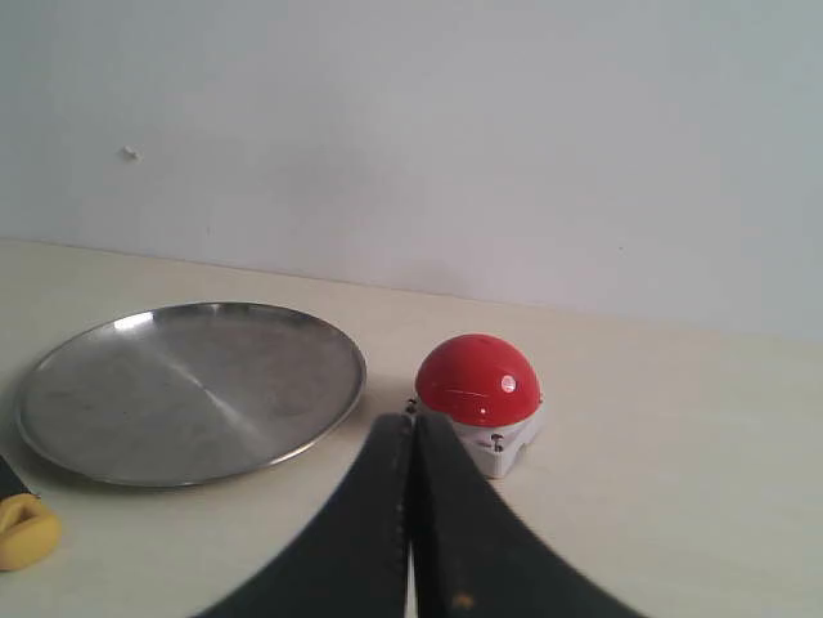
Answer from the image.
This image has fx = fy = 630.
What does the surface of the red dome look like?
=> It is smooth and glossy, with a bright reflection of light on it.
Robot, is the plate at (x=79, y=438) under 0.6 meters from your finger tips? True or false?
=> True
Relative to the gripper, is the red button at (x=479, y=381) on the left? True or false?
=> False
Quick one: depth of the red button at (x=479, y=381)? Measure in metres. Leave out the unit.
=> 0.432
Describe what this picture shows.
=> A round silver metal tray and a red dome button on a white base sit on a pale tabletop in front of a plain light wall, with part of a yellow and black object at the left edge and dark gripper fingers at the bottom.
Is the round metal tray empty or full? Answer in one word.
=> Empty
